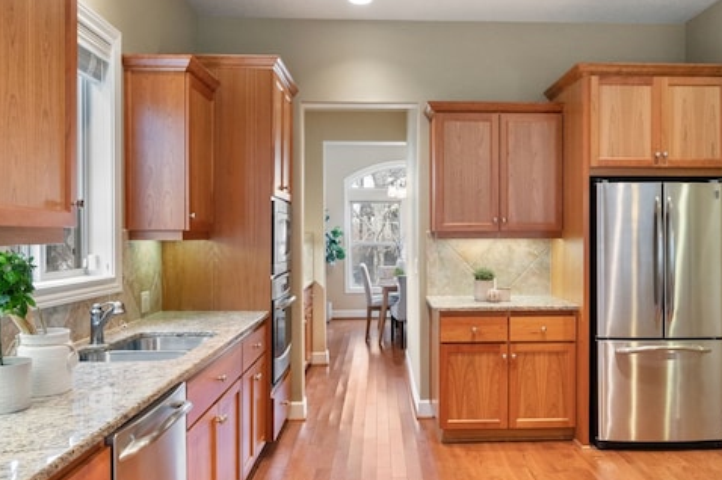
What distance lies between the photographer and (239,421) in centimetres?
273

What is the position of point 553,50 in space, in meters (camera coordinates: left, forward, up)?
(-1.47, 4.06, 1.44)

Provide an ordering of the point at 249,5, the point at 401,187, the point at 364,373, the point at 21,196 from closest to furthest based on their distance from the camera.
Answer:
1. the point at 21,196
2. the point at 249,5
3. the point at 364,373
4. the point at 401,187

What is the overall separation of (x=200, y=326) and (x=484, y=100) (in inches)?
102

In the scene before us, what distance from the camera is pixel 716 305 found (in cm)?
333

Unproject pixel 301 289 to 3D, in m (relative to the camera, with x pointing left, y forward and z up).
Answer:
(0.45, 4.23, -0.38)

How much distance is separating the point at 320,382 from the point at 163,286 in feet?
7.25

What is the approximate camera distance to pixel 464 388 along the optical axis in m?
3.54

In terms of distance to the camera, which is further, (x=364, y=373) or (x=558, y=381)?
(x=364, y=373)

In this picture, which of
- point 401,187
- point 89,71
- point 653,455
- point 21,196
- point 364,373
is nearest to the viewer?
point 21,196

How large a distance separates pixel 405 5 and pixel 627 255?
227 centimetres

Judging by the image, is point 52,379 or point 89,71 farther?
point 89,71

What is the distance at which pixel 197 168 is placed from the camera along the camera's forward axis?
9.88 feet

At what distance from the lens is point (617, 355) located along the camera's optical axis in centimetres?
336

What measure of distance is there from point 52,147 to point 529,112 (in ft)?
9.93

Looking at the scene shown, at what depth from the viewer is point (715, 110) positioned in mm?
3374

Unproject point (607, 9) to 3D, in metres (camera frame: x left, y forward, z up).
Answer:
(-1.78, 3.82, 1.66)

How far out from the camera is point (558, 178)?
3754 millimetres

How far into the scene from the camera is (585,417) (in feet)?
11.3

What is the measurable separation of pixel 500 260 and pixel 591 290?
0.81m

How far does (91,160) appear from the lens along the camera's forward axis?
2.75 metres

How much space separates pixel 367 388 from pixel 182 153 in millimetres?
2876
